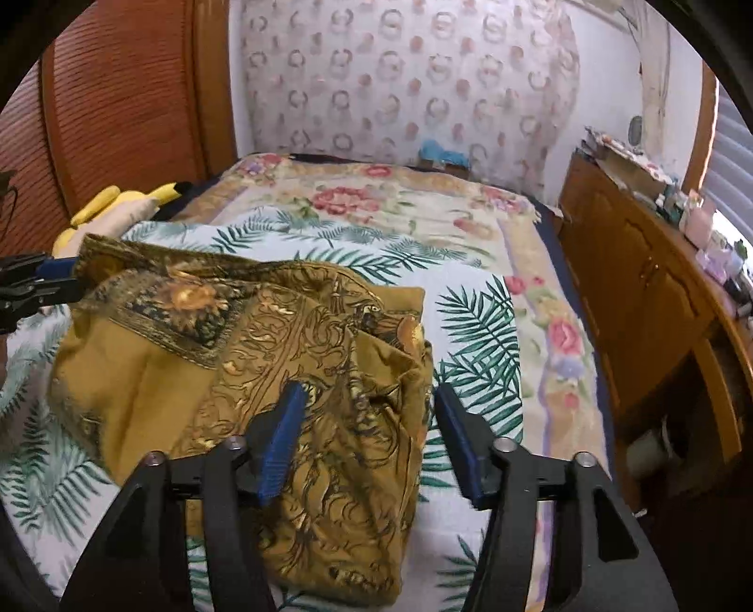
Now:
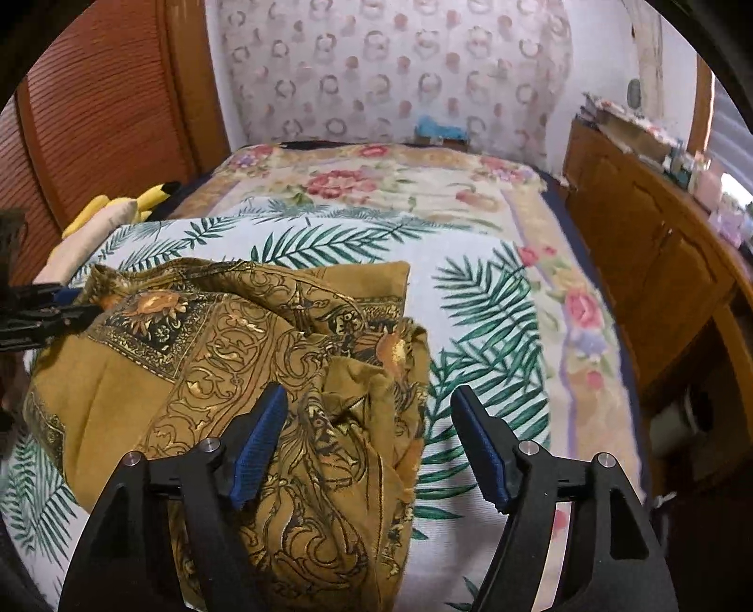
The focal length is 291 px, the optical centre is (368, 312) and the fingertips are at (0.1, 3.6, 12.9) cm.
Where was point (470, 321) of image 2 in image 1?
[464, 339]
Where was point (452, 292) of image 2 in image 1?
[451, 316]
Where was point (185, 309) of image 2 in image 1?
[226, 306]
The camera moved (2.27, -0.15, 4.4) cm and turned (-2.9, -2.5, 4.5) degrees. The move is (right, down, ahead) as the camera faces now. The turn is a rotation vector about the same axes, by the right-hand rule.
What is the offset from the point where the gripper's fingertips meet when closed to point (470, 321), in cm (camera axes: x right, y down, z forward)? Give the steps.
In image 1: (464, 339)
Lens distortion: small
Without the rotation = (464, 339) rotated by (2.9, 2.5, -4.5) degrees = (479, 316)
Parallax in x = 479 - 470 = 9 px, too small to triangulate
Estimated depth: about 17.4 cm
Right of the camera: about 6.4 cm
Down from the camera: about 0.6 cm
From the fingertips = (right, down, depth) - fingertips = (6.4, 0.6, 17.4) - (0.1, 3.6, 12.9) = (6.3, -3.0, 4.5) cm
If I closed now, would that point be between the fingertips? no
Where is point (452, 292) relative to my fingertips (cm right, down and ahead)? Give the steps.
In image 1: (451, 316)
Lens distortion: small
Without the rotation = (451, 316) rotated by (2.9, 2.5, -4.5) degrees = (464, 294)
Parallax in x = 464 - 452 = 12 px
Pixels from centre = 464 - 368 = 96 px
Depth = (focal length * move right - pixels from centre * move ahead) / parallax = (291 * 2.27 - 96 * 4.4) / 12 = (660.57 - 422.4) / 12 = 238.17 / 12 = 19.8 cm
Right of the camera: about 5.9 cm
Down from the camera: about -1.4 cm
From the fingertips = (right, down, depth) - fingertips = (5.9, -1.4, 19.8) - (0.1, 3.6, 12.9) = (5.8, -5.0, 6.9) cm
If I closed now, would that point be between the fingertips? no
